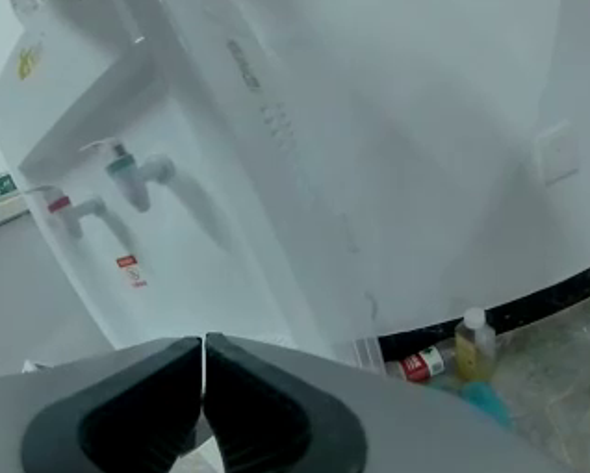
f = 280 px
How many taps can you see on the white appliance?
I can see two taps on it.

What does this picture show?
It shows a tilted view of a white water dispenser by a pale wall, with a few bottles and other items on the floor beside it and gripper fingers in the foreground.

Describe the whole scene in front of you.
A white water dispenser with a red-marked tap and a green-marked tap stands against a pale wall, and the view is tilted. To its right, a bottle of yellowish liquid with a white cap, an item with a red and white label and something turquoise are on the floor near a black baseboard. My dark gripper fingers show at the bottom of the view.

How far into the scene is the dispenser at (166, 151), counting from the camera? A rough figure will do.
It's roughly 22 cm from the lens.

